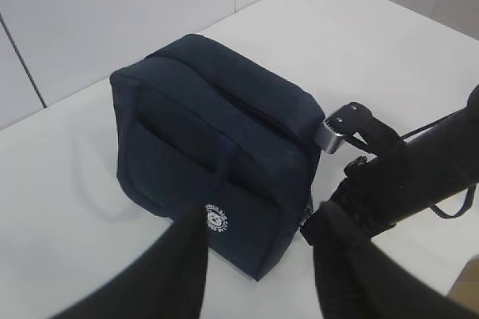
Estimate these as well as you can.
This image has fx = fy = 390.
Distance from the claw tips to the bag @ (214, 123) is estimated at 0.214 m.
